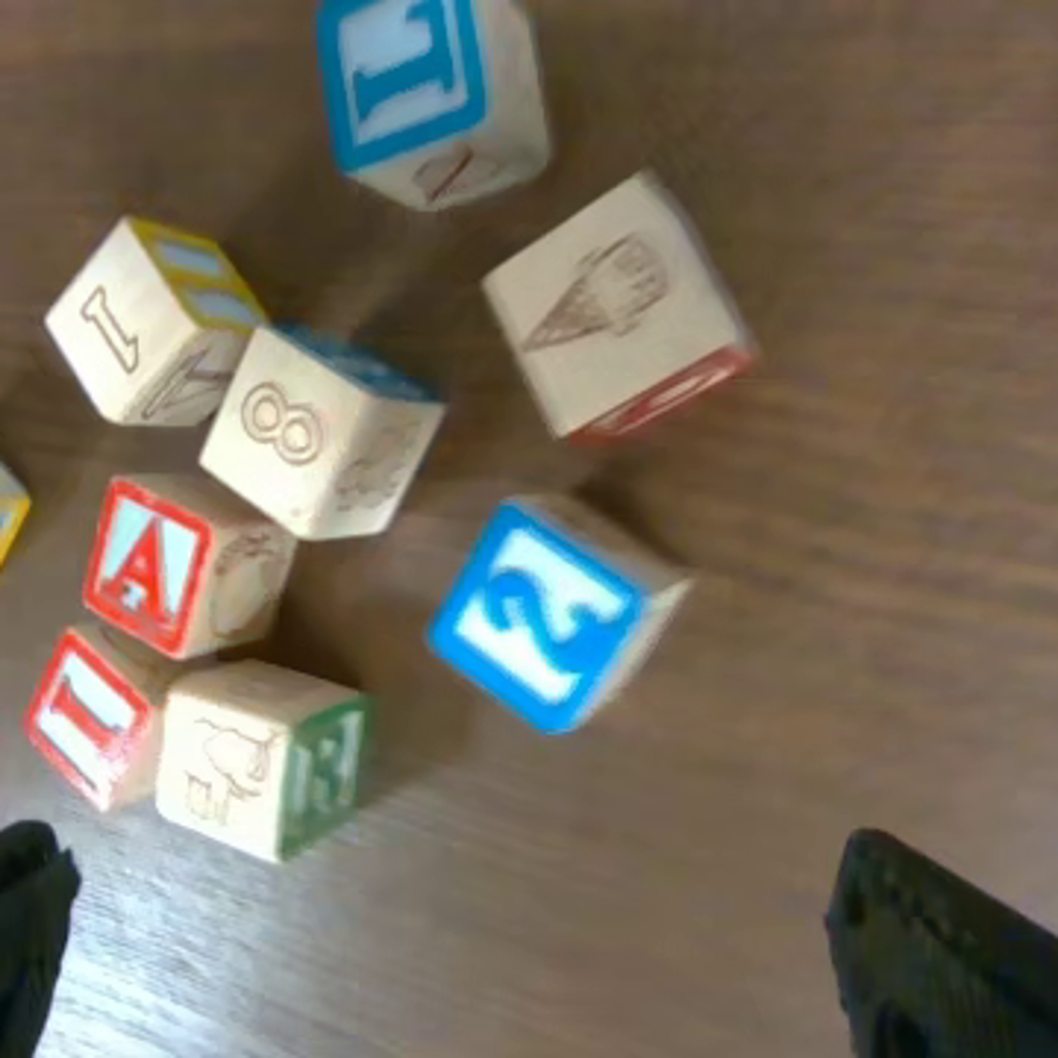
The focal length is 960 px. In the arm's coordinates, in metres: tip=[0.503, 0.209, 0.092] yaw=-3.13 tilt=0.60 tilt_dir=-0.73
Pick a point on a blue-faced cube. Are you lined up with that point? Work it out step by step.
Blue-faced cube: pixel (559, 612)
Spot straight below the gripper: (678, 691)
Gap right in the picture: about -0.014 m
Gap up in the picture: about 0.017 m
Picture right, in the arm's axes = (cos(yaw), sin(yaw)) = (cos(-3.13), sin(-3.13)) = (-1.000, -0.012)
Picture up, in the arm's axes = (-sin(yaw), cos(yaw)) = (0.012, -1.000)
Move = gap right * picture right + gap up * picture up = -0.014 * (-1.000, -0.012) + 0.017 * (0.012, -1.000) = (0.014, -0.017) m
Target = tip + move = (0.503, 0.209) + (0.014, -0.017) = (0.517, 0.192) m
Distance to move = sqrt(0.014^2 + (-0.017)^2) = 0.022 m
Lined up (within 0.02 m)? 0.022 >= 0.02, so no
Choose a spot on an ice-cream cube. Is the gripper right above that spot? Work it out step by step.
Ice-cream cube: pixel (621, 304)
Spot straight below the gripper: (678, 691)
Gap right in the picture: about -0.003 m
Gap up in the picture: about 0.068 m
Picture right, in the arm's axes = (cos(yaw), sin(yaw)) = (cos(-3.13), sin(-3.13)) = (-1.000, -0.012)
Picture up, in the arm's axes = (-sin(yaw), cos(yaw)) = (0.012, -1.000)
Move = gap right * picture right + gap up * picture up = -0.003 * (-1.000, -0.012) + 0.068 * (0.012, -1.000) = (0.004, -0.068) m
Target = tip + move = (0.503, 0.209) + (0.004, -0.068) = (0.507, 0.141) m
Distance to move = sqrt(0.004^2 + (-0.068)^2) = 0.068 m
Lined up (within 0.02 m)? 0.068 >= 0.02, so no
